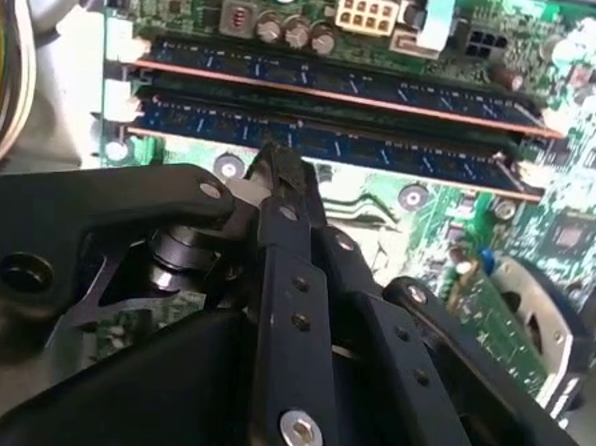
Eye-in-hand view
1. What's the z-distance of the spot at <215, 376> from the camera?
Its depth is about 7.3 cm.
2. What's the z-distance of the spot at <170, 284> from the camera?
Its depth is about 10.6 cm.
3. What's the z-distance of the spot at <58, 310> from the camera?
Its depth is about 6.6 cm.
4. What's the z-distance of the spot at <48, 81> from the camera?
Its depth is about 19.0 cm.
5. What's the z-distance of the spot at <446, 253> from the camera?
Its depth is about 23.2 cm.
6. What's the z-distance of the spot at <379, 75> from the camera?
Its depth is about 18.0 cm.
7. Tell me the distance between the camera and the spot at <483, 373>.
The camera is 10.3 cm from the spot at <483, 373>.
